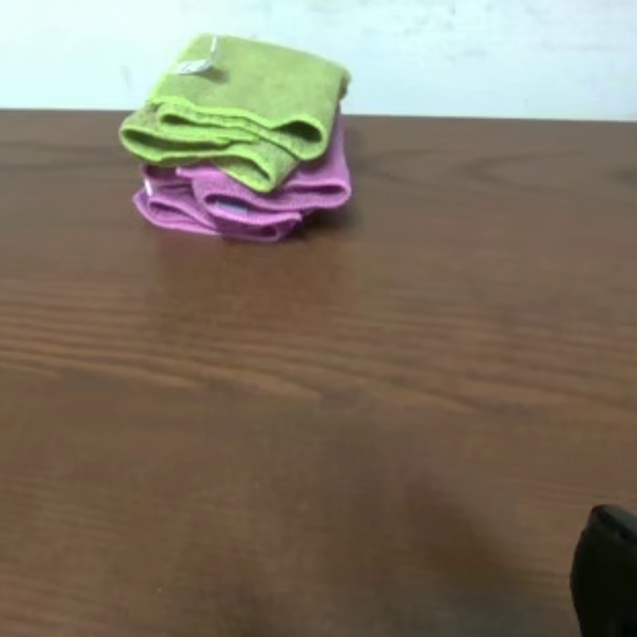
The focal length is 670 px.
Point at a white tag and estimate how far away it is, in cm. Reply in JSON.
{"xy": [188, 68], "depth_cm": 43.1}
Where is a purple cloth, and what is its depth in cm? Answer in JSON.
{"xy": [192, 201], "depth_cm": 42.9}
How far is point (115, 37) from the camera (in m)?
0.62
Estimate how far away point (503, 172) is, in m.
0.50
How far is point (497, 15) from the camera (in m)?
0.55
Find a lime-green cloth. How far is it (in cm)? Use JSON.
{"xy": [239, 117], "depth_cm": 39.0}
